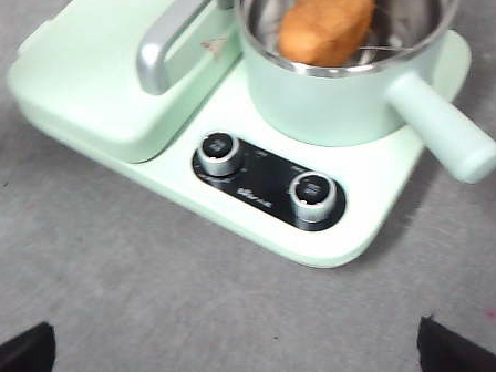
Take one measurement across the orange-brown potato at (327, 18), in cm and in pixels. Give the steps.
Real size: about 6.4 cm
Edges: (287, 11), (369, 27)
Size in pixels = sqrt((369 - 287)^2 + (27 - 11)^2) = 84 px
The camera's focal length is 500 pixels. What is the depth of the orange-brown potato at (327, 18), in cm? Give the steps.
Distance from the camera = focal length * real size / size in pixels = 500 * 6.4 / 84 = 38.1 cm
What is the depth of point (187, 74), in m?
0.416
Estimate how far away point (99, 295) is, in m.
0.425
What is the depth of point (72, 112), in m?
0.411
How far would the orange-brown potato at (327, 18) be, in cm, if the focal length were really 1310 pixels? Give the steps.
Distance from the camera = focal length * real size / size in pixels = 1310 * 6.4 / 84 = 99.8 cm
